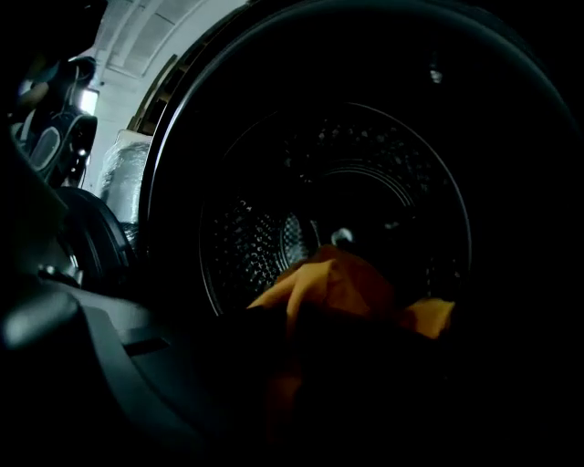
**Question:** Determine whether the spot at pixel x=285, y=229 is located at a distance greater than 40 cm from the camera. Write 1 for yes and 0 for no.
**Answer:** 1

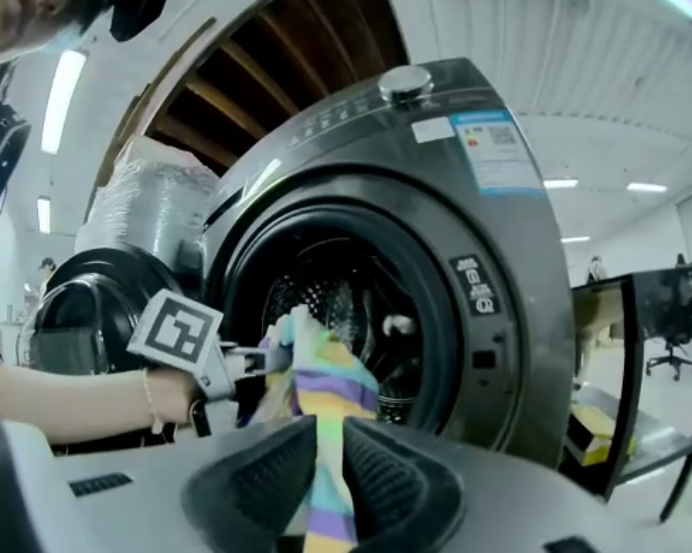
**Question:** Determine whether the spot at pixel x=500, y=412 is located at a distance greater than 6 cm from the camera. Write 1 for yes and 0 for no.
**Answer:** 1

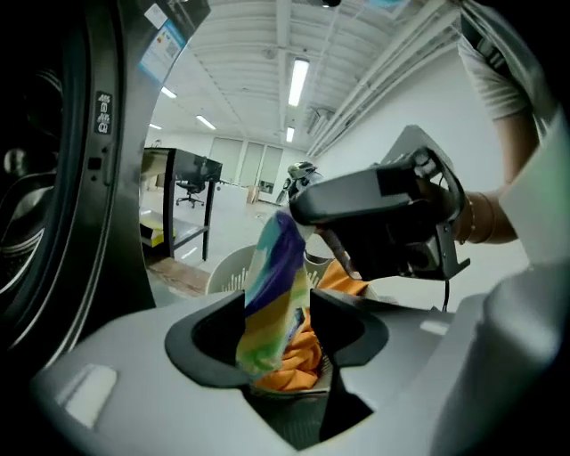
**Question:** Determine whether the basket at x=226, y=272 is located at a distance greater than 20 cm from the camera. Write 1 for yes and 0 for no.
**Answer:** 1

